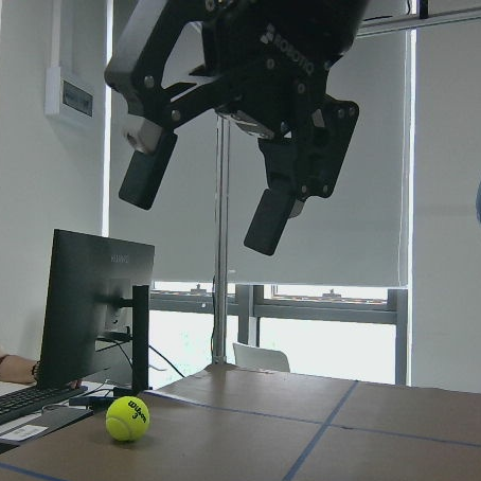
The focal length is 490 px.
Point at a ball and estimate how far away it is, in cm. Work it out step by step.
Position in the image: (127, 417)
Edge pixels: (127, 396), (127, 441)
Size in pixels = 441 − 396 = 45 px
Real size ≈ 6.7 cm
Depth = focal length × real size / size in pixels = 490 × 6.7 / 45 = 73.0 cm
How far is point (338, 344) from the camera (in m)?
2.702
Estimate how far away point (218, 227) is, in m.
1.397
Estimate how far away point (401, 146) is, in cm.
239.3
